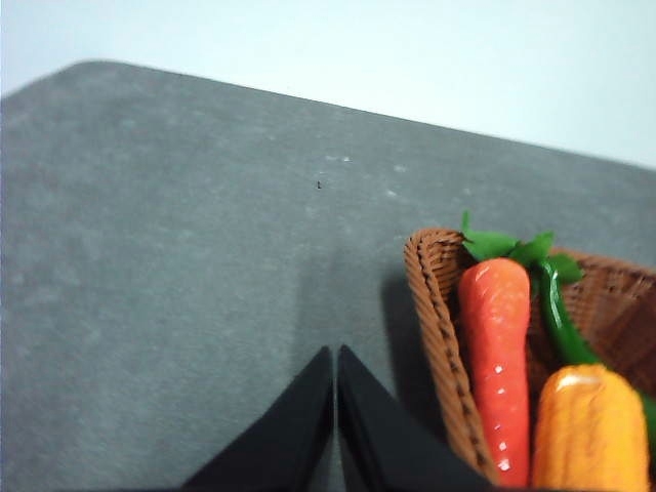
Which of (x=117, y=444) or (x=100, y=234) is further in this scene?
(x=100, y=234)

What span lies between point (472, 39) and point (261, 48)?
11.80 inches

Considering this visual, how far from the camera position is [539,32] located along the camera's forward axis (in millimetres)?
660

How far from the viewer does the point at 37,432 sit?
21.3cm

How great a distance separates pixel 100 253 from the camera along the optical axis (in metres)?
0.325

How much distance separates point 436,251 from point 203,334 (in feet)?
0.511

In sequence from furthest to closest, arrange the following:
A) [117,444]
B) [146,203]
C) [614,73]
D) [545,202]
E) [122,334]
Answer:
[614,73] > [545,202] > [146,203] > [122,334] > [117,444]

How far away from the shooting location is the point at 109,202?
37.8 cm

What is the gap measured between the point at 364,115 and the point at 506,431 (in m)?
0.585

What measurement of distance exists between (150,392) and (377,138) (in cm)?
48.4

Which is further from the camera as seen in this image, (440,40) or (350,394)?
(440,40)

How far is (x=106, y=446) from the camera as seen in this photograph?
215mm

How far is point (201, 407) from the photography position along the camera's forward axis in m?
0.242

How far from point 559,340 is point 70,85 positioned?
60.8 cm

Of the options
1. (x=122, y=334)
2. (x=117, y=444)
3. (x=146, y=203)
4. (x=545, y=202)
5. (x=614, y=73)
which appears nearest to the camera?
(x=117, y=444)

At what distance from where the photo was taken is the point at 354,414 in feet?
0.297

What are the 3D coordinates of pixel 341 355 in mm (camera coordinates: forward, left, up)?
(131, 0, -31)

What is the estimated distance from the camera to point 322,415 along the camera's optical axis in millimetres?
93

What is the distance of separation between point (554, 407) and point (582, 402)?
1.3 cm

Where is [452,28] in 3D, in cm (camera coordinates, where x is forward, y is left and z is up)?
(65.5, -15.6, 30.4)

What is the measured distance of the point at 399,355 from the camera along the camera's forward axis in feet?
0.991

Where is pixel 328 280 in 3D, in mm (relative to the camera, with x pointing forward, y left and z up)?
(354, 10, -27)

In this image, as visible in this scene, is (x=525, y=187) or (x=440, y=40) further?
(x=440, y=40)
